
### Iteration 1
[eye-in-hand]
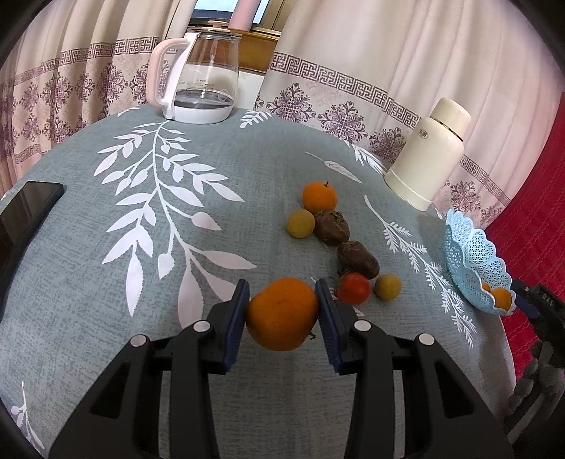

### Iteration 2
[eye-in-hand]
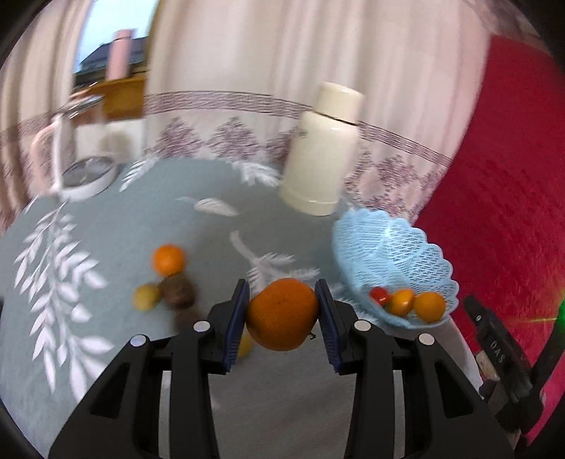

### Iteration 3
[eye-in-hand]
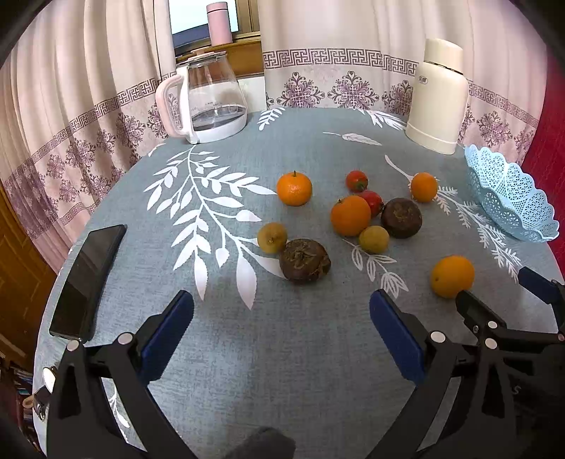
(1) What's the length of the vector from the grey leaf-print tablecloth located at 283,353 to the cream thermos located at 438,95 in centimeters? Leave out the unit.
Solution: 47.4
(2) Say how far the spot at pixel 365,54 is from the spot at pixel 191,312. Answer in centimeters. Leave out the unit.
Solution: 65.2
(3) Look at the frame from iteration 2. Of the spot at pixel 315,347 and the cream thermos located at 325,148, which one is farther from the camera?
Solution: cream thermos located at 325,148
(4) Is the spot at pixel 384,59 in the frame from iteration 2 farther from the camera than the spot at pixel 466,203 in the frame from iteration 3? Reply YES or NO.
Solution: YES
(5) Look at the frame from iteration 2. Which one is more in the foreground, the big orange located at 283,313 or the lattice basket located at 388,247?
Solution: big orange
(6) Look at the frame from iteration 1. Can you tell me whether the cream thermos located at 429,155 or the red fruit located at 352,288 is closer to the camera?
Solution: red fruit
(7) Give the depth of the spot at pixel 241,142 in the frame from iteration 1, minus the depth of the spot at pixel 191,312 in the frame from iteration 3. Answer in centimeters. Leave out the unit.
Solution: 22.0
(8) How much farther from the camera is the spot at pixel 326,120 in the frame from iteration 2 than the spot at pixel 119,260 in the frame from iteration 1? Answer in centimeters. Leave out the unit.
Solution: 20.1
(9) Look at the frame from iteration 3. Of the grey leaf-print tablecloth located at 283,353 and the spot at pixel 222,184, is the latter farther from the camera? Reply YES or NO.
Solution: YES
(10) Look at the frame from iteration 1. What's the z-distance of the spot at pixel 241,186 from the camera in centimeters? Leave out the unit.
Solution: 23.7
